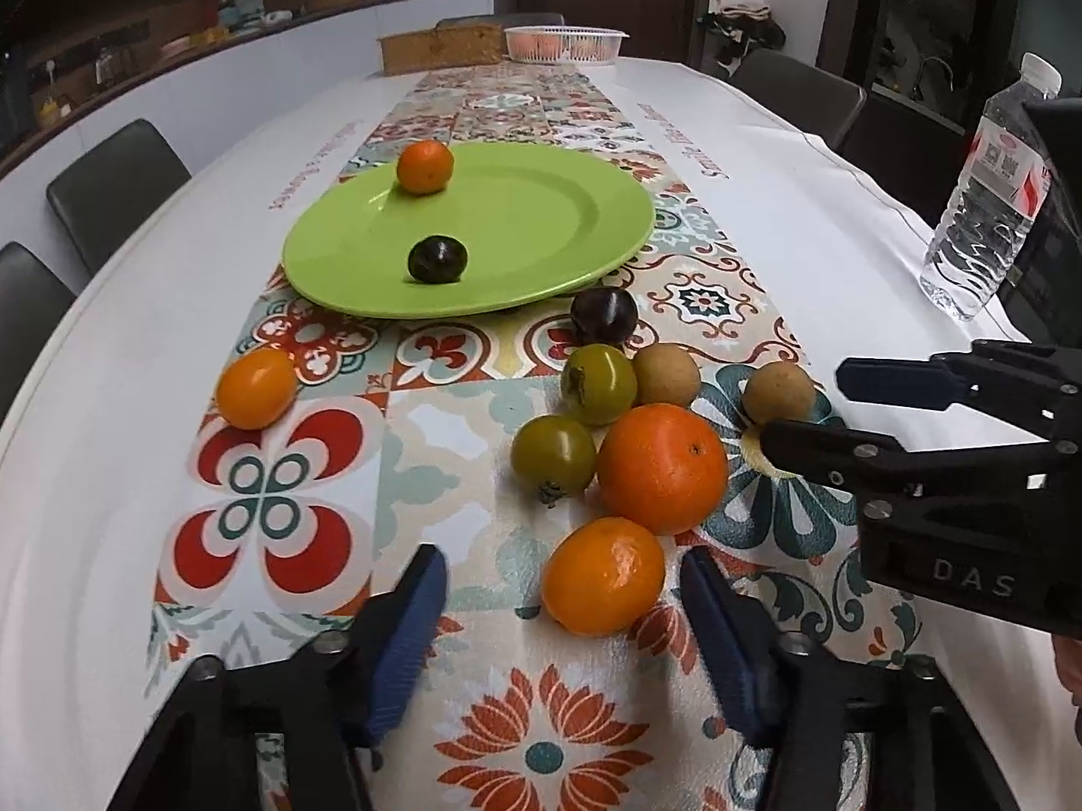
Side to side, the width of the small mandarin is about 3.5 centimetres.
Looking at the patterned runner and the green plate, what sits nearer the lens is the patterned runner.
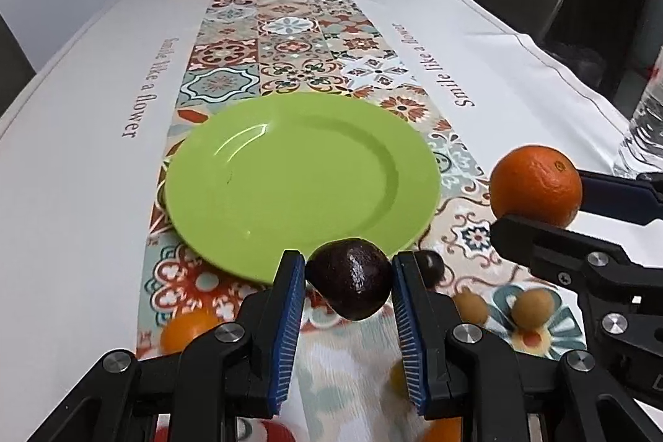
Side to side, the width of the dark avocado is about 2.5 centimetres.
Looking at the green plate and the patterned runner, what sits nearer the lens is the green plate.
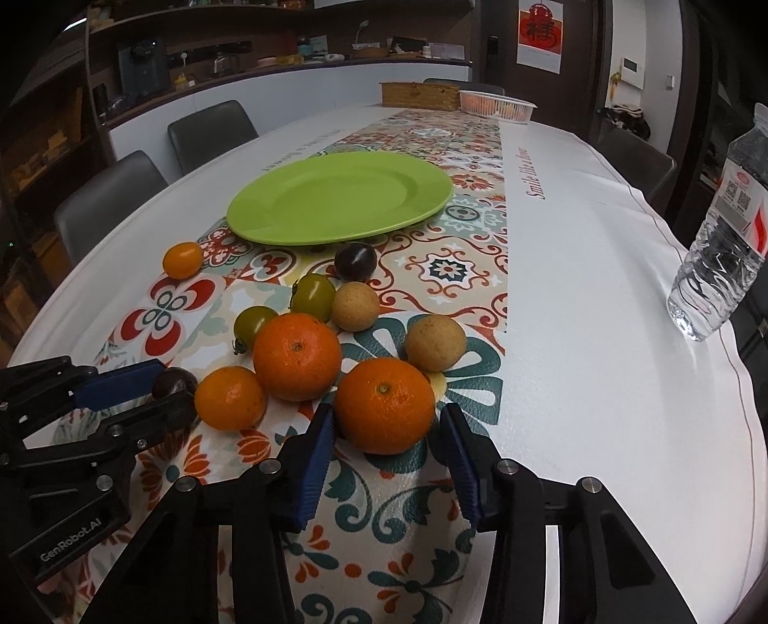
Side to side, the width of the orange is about 3.9 centimetres.
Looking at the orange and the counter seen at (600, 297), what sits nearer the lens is the orange.
